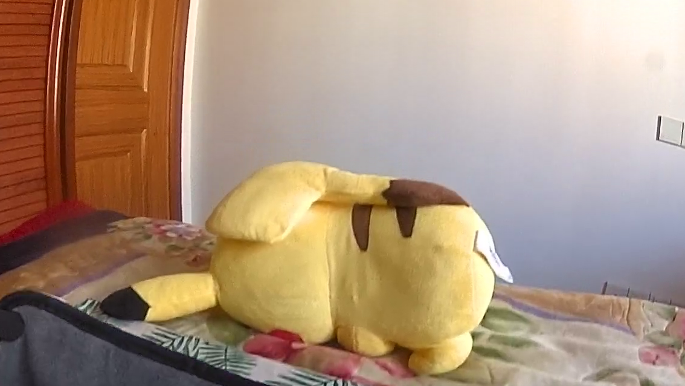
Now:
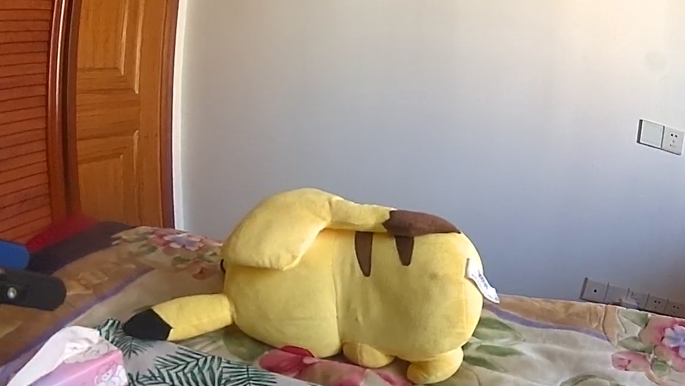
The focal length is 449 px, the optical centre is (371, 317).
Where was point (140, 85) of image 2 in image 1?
[149, 83]
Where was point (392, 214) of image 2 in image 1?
[392, 183]
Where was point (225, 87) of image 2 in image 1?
[235, 86]
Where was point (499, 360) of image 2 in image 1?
[513, 351]
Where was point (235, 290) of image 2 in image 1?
[221, 266]
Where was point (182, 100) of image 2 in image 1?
[192, 100]
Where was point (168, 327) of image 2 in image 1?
[147, 306]
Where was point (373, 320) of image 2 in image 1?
[369, 299]
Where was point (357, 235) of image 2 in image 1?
[355, 208]
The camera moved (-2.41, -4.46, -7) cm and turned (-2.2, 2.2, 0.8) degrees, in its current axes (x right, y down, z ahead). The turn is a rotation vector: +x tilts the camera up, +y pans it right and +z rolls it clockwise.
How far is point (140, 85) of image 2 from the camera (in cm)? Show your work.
In image 1: (149, 83)
Lens distortion: too large to triangulate
Estimated depth ≈ 143.7 cm
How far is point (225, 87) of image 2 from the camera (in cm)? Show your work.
In image 1: (235, 86)
Lens distortion: too large to triangulate
Estimated depth ≈ 158.2 cm
